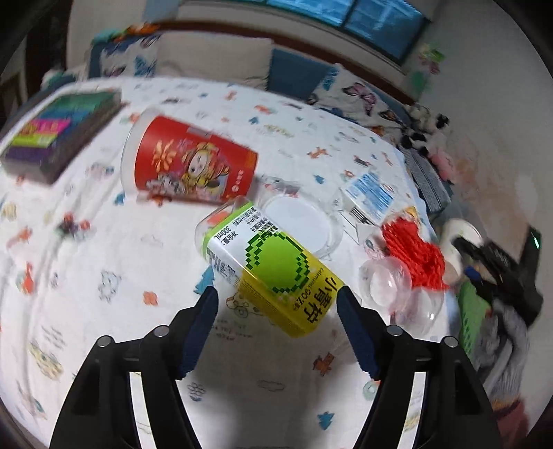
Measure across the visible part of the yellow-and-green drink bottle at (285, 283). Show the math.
Real size ~ 9.9 cm
Edges: (216, 225), (324, 316)
Apparent size = sqrt((324 - 216)**2 + (316 - 225)**2) = 141 px
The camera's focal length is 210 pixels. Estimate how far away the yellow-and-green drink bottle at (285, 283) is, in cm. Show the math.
Distance = focal length * real size / apparent size = 210 * 9.9 / 141 = 14.7 cm
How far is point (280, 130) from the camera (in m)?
0.332
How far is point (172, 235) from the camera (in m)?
0.180
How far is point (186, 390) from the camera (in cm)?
11.6
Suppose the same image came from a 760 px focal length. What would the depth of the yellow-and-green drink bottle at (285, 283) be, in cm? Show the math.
Distance = focal length * real size / apparent size = 760 * 9.9 / 141 = 53.4 cm
